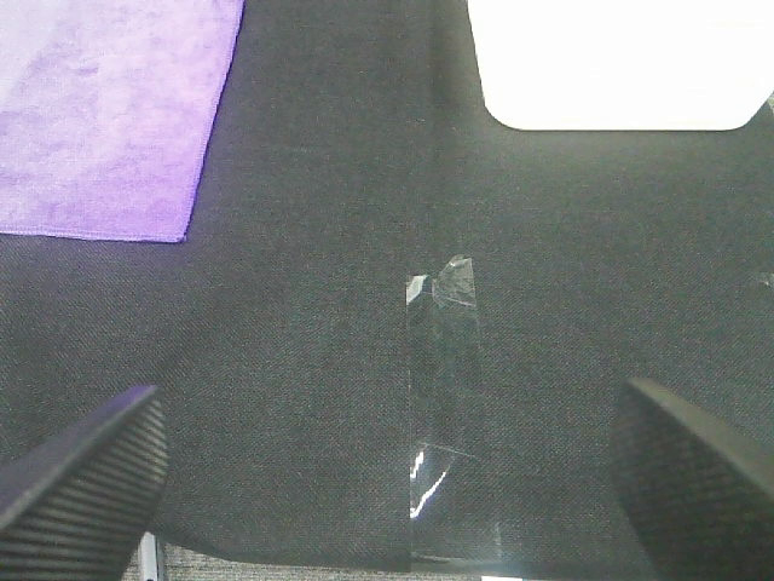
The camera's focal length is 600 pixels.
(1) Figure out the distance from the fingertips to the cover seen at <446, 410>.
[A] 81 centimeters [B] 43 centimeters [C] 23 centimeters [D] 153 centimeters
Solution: C
